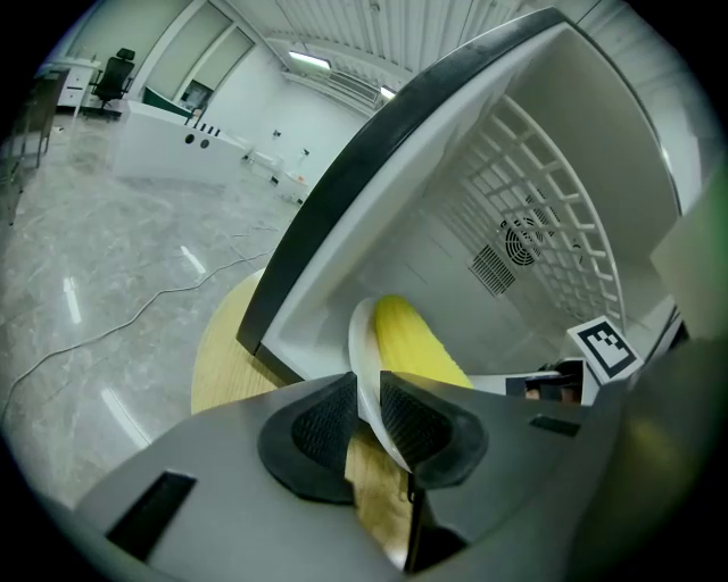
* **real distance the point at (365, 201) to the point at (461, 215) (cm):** 24.2
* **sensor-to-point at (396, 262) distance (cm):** 28.4
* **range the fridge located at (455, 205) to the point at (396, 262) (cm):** 13.5
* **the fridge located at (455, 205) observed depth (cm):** 24.0
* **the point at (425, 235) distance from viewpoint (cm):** 26.3
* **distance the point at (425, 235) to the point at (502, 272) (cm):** 15.3
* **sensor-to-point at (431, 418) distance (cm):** 6.2
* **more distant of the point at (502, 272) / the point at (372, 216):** point at (502, 272)
